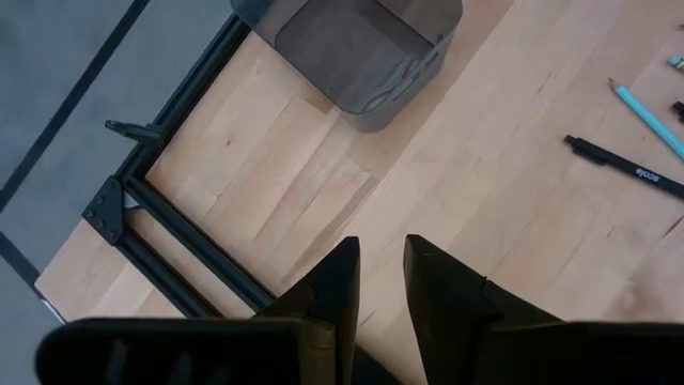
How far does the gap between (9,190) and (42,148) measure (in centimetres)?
24.6

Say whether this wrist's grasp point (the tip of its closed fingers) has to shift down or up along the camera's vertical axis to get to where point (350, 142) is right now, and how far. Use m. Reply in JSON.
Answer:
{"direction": "up", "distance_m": 0.076}

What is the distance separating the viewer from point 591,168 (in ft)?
1.059

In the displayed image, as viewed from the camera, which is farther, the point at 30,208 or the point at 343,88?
the point at 30,208

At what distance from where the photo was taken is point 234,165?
39.7 centimetres

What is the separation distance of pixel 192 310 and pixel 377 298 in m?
0.193

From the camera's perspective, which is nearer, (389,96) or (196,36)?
(389,96)

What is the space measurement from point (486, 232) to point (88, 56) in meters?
1.945

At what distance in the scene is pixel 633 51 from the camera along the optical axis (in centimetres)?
32.9

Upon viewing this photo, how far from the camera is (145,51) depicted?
5.001 feet

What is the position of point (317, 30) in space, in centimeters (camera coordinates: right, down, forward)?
(-3.1, -19.1, 39.7)

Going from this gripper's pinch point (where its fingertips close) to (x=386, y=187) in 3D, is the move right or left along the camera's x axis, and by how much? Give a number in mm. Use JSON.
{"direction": "right", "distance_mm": 33}

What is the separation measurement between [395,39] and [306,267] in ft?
0.875

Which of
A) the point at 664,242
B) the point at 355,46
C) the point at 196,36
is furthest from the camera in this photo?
the point at 196,36

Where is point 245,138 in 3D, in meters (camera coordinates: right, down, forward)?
(-0.115, -0.066, 0.399)

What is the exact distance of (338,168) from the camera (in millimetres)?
372

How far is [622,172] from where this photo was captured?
1.039 feet

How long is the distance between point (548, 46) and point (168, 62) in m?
1.565

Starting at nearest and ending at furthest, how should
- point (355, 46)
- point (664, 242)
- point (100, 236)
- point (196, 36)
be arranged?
point (664, 242) → point (355, 46) → point (100, 236) → point (196, 36)

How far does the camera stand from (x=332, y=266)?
0.272 ft

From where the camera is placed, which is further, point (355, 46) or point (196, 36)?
point (196, 36)

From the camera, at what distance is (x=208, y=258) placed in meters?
0.370

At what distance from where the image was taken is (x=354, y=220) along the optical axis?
36.1 cm

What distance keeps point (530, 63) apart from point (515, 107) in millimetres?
48

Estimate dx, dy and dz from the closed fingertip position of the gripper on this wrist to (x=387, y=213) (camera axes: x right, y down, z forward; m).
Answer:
(0.034, -0.001, 0.246)

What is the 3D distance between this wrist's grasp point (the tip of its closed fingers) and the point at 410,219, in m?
0.247

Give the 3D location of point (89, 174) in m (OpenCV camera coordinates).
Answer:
(-1.111, -0.091, 1.489)
